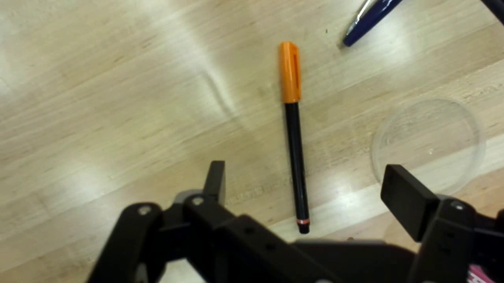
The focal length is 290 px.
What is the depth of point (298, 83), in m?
0.20
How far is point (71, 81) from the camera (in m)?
0.21
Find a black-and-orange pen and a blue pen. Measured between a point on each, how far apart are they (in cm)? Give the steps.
Black-and-orange pen: pixel (289, 51), depth ~ 19.6 cm
Blue pen: pixel (364, 28), depth ~ 18.9 cm
Difference across the image ~ 5.0 cm
Depth difference = 19.6 - 18.9 = 0.7 cm
Straight-line distance = sqrt(difference across the image**2 + depth difference**2) = sqrt(5.0**2 + 0.7**2) = 5.0 cm
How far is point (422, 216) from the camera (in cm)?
12.5
